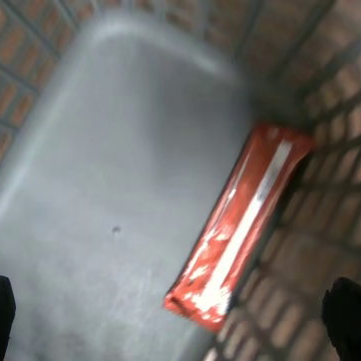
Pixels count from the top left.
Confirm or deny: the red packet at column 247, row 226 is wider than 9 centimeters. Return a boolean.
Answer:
false
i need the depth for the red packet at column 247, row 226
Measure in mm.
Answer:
Depth: 265 millimeters.
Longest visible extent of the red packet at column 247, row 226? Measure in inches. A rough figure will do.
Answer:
7 inches end to end.
